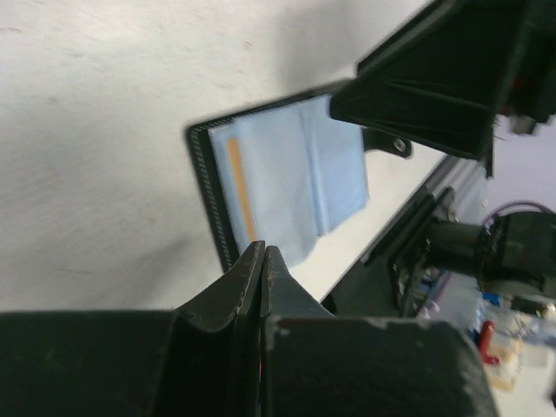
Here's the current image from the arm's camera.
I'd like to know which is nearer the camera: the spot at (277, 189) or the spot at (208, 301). The spot at (208, 301)
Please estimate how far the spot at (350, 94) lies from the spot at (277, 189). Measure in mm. 73mm
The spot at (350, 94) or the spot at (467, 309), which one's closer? The spot at (350, 94)
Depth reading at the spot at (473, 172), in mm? 571mm
